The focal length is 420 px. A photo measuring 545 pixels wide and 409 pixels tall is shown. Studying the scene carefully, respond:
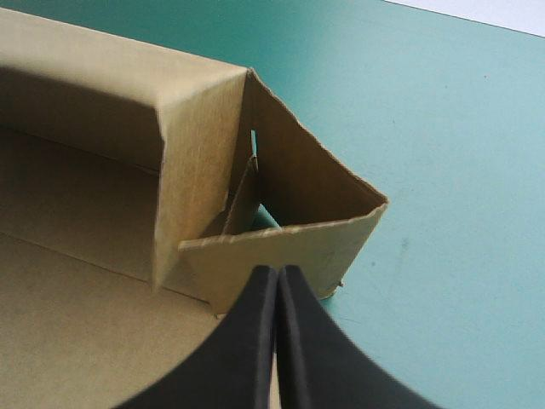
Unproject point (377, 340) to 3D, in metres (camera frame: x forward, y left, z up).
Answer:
(0.334, -0.084, -0.123)

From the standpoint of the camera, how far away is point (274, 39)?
52.9cm

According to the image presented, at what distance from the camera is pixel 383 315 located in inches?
13.59

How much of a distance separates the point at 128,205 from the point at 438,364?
0.959 ft

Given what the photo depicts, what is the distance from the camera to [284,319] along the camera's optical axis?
9.3 cm

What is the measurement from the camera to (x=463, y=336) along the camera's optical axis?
1.108 feet

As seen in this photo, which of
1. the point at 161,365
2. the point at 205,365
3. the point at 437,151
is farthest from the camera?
the point at 437,151

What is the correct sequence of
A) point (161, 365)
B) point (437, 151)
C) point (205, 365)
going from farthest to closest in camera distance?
point (437, 151)
point (161, 365)
point (205, 365)

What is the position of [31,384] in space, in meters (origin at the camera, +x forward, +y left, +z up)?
(0.300, 0.170, -0.142)

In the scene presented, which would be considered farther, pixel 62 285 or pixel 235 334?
pixel 62 285

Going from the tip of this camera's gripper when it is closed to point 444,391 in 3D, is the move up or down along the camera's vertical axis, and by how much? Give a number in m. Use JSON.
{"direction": "down", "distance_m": 0.121}

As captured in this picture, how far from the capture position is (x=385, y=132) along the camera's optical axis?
1.485ft

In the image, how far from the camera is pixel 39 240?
14.29 inches

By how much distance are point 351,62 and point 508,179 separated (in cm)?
21.8

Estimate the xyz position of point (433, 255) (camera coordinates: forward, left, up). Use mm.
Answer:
(376, -143, -63)

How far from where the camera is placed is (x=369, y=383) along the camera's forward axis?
0.217ft

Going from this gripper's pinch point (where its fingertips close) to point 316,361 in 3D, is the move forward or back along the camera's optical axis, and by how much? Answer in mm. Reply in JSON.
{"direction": "back", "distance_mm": 49}

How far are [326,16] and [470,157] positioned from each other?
264mm

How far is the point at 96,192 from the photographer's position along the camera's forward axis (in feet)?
1.291

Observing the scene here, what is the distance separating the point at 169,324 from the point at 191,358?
27.4cm

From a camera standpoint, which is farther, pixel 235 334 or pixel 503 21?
pixel 503 21

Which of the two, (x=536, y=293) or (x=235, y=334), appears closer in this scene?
(x=235, y=334)

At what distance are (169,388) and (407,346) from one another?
12.20 inches

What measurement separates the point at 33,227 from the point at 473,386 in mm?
379

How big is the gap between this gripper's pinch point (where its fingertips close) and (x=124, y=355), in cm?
24.1

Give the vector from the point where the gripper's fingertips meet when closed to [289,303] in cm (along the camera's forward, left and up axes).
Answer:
(-2.7, -0.3, 0.5)

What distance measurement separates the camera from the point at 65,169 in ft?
1.332
